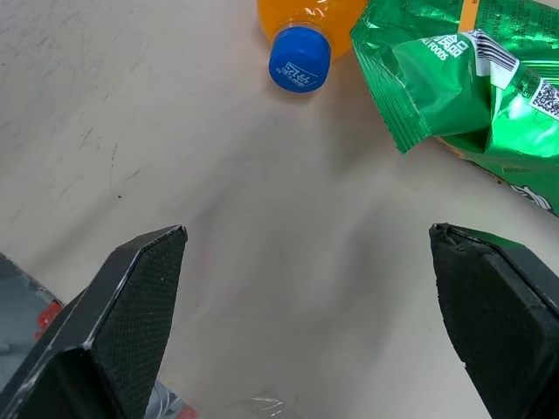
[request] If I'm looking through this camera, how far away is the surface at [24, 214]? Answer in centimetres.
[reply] 14.4
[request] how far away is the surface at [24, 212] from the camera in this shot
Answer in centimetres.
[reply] 14.4
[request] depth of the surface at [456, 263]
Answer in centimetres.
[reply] 8.2
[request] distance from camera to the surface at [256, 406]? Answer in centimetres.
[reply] 12.4
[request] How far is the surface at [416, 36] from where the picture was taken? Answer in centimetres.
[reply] 12.7
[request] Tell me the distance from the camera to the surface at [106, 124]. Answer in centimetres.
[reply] 16.0
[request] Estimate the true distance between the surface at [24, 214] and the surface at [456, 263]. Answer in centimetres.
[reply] 16.1
